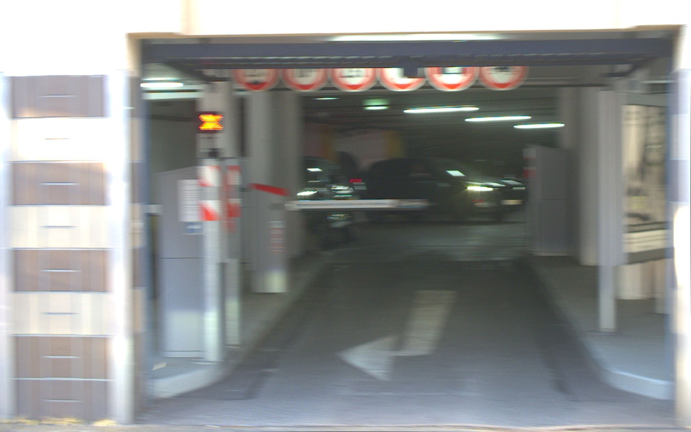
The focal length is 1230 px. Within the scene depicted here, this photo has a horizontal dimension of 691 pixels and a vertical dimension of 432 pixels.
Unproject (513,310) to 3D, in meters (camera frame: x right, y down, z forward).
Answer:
(1.68, 0.97, 12.19)

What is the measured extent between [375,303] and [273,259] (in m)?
1.18

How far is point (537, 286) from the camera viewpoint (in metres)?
13.9

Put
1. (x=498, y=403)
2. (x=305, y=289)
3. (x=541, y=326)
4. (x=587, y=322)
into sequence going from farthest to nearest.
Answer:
(x=305, y=289) > (x=541, y=326) > (x=587, y=322) > (x=498, y=403)

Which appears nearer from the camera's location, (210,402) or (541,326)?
(210,402)

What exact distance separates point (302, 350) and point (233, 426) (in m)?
2.67

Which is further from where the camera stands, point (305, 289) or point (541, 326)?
point (305, 289)

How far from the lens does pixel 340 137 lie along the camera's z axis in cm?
3012

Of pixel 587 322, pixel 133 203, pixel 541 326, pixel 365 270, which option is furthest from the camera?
pixel 365 270

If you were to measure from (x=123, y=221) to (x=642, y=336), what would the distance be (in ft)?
15.2

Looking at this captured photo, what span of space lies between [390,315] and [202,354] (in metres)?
3.47

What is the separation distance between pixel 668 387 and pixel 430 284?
21.5ft

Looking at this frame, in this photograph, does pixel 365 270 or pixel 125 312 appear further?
pixel 365 270

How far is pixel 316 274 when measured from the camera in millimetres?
14526

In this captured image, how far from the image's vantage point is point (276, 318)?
11.1 metres

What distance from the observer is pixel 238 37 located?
721cm

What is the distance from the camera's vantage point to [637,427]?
720 cm

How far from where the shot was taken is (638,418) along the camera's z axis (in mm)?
7498

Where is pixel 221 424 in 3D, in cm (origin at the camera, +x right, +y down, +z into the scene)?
(-73, 127, 742)

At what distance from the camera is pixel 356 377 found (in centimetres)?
891

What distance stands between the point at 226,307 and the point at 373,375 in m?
1.23

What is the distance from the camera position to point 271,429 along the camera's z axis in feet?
23.8

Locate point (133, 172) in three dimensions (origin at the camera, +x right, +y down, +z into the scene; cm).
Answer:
(-120, -22, 708)
